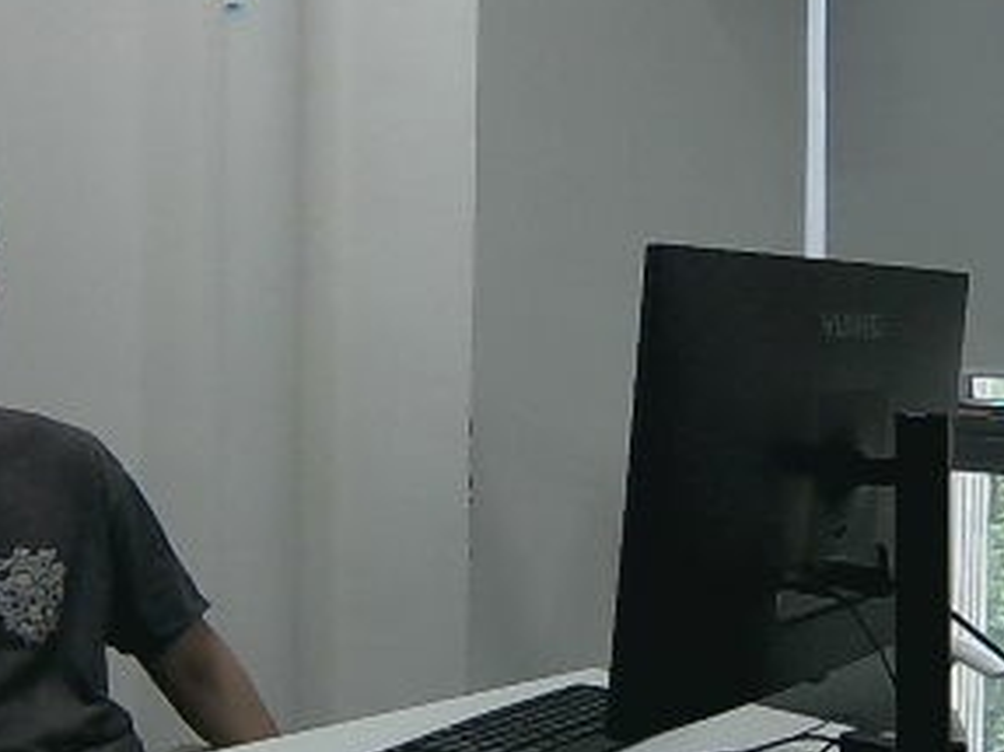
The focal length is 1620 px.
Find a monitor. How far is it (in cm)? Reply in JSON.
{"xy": [785, 369], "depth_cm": 113.9}
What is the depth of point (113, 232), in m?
2.517
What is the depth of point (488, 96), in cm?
238.6
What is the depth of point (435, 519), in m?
2.426
